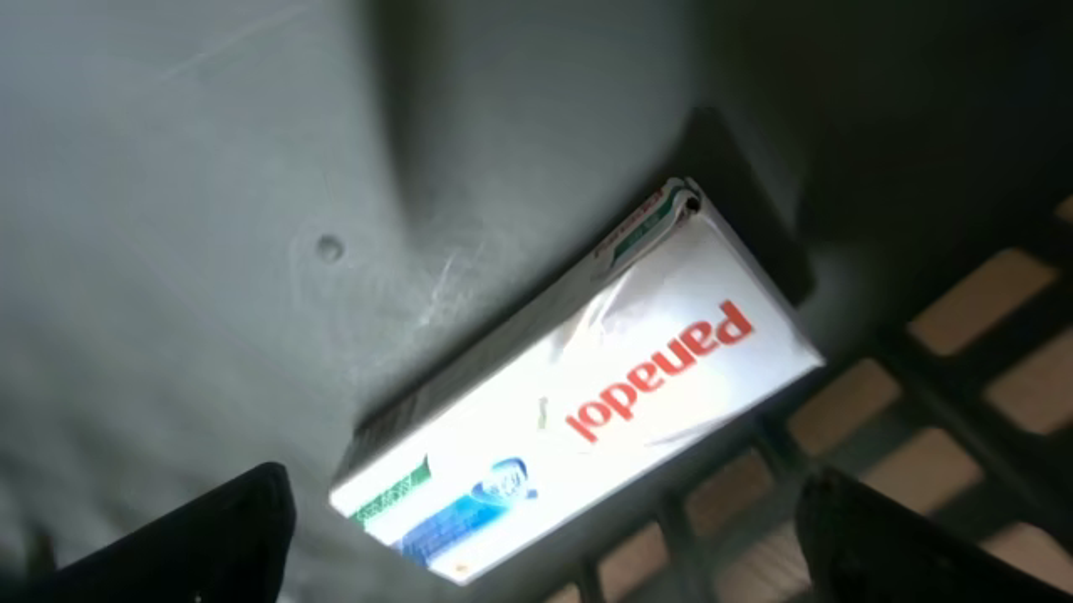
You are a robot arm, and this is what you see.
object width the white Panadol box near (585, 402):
5.2 centimeters
